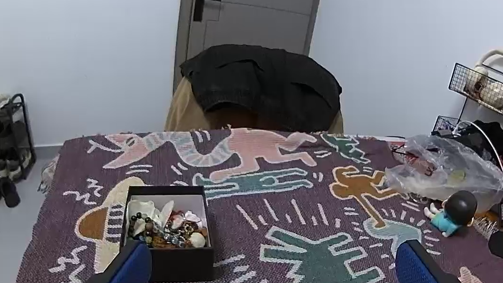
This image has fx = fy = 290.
Relative position in the image: is the black jewelry box near (172, 264) right or left of the black cover near (286, 88)?
(a) left (b) right
Answer: (a)
To head to the black jewelry box near (172, 264), should the black cover near (286, 88) move down or up in the image?
(a) down (b) up
Answer: (a)
Compared with the black cover near (286, 88), is the black jewelry box near (172, 264) closer to the camera or farther from it?
(a) farther (b) closer
Answer: (b)
